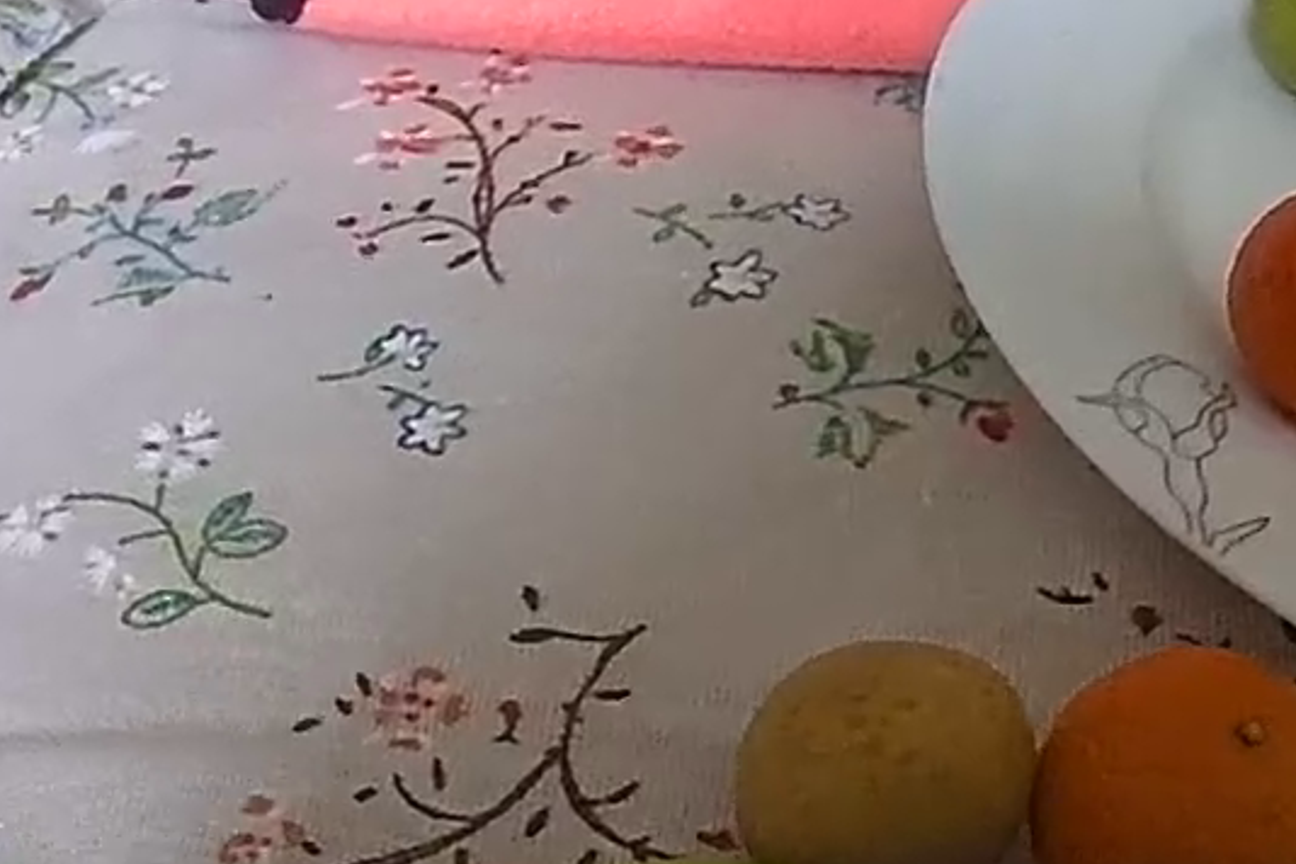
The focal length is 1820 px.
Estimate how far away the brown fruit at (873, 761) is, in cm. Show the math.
Physical size ≈ 2.7 cm
Endpoints: (755, 714), (1023, 822)
Size in pixels = √((1023 - 755)² + (822 - 714)²) = 289 px
Distance = focal length × physical size / size in pixels = 1820 × 2.7 / 289 = 17.0 cm
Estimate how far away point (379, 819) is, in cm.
18.4
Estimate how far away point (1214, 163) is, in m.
0.250
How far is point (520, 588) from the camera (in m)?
0.205
